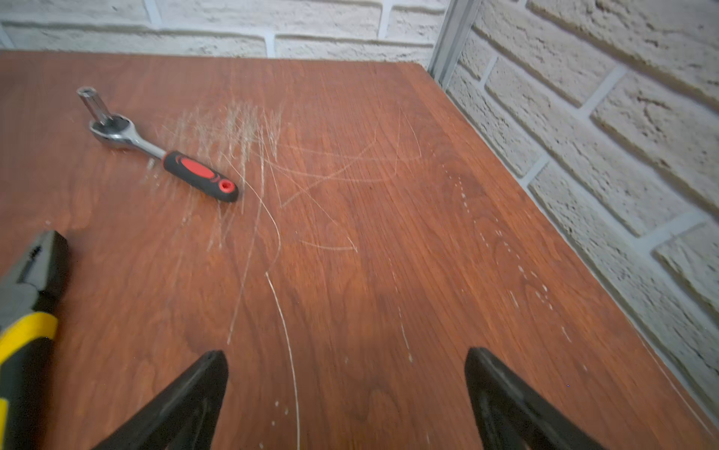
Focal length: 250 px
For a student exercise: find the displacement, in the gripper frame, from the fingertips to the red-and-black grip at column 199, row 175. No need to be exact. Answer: Left by 0.11 m, then up by 0.03 m, then forward by 0.12 m
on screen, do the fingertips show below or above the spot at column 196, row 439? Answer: Above
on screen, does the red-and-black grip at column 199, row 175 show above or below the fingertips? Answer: Above
